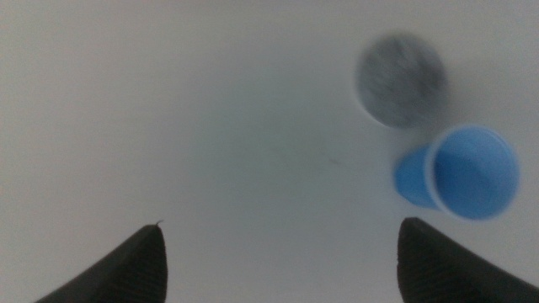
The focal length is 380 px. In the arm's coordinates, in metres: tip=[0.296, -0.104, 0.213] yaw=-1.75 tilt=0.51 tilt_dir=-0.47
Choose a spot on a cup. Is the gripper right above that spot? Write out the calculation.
Cup: at (461, 173)
Going straight down, the gripper lands at: (241, 214)
Offset right in the picture ≈ 0.172 m
Offset up in the picture ≈ 0.026 m
Picture right, in the arm's axes = (cos(yaw), sin(yaw)) = (cos(-1.75), sin(-1.75)) = (-0.178, -0.984)
Picture up, in the arm's axes = (-sin(yaw), cos(yaw)) = (0.984, -0.178)
Move = offset right · picture right + offset up · picture up = 0.172 · (-0.178, -0.984) + 0.026 · (0.984, -0.178) = (-0.005, -0.174) m
New position = tip + move = (0.296, -0.104) + (-0.005, -0.174) = (0.291, -0.278) m
Length of the move = √((-0.005)² + (-0.174)²) = 0.174 m
Lined up (within 0.02 m)? 0.174 ≥ 0.02, so no
